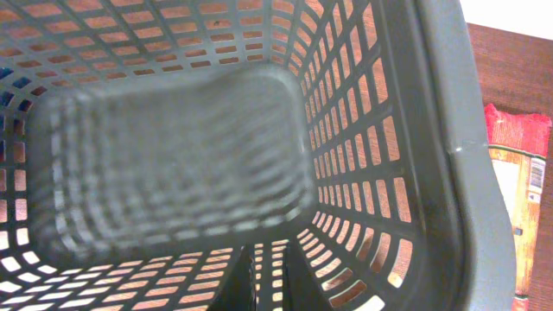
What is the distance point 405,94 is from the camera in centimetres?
14.6

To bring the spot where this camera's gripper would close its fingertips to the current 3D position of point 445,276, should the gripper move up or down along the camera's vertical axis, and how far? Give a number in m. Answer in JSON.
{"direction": "down", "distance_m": 0.018}

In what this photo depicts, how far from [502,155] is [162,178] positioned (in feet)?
1.486

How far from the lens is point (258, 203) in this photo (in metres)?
0.361

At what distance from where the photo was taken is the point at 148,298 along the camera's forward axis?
8.90 inches

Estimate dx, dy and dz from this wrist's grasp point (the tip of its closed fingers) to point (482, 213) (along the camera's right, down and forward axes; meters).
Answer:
(0.086, -0.010, 0.020)

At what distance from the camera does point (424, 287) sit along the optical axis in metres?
0.131

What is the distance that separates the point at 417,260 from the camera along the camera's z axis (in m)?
0.140

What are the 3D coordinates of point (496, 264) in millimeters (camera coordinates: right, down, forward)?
(90, 45, 112)

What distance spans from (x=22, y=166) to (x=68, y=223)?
89 mm

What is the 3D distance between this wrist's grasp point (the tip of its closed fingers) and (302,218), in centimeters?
26.9

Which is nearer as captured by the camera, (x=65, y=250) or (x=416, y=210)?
(x=416, y=210)

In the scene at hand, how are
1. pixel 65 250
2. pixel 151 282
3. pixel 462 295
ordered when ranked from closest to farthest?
pixel 462 295 → pixel 151 282 → pixel 65 250

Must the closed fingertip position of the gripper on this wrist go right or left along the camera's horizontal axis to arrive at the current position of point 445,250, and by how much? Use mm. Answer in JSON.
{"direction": "right", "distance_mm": 77}

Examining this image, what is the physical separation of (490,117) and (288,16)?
0.320 m

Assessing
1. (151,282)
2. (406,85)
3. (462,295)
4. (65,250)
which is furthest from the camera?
(65,250)

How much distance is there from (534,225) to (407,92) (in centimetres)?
36.5

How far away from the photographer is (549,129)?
39.8cm

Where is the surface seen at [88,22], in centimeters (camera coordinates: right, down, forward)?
(-17.7, -12.7, 26.5)

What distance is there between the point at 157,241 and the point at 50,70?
9.46 inches

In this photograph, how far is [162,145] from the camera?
0.369 metres

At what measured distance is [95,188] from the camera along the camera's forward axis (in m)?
0.360

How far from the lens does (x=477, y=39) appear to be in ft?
1.406

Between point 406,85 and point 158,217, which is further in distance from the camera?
point 158,217

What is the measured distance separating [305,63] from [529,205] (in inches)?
13.57

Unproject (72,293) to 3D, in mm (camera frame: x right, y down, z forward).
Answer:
(-189, 130, 259)

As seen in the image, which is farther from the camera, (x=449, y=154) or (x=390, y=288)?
(x=390, y=288)
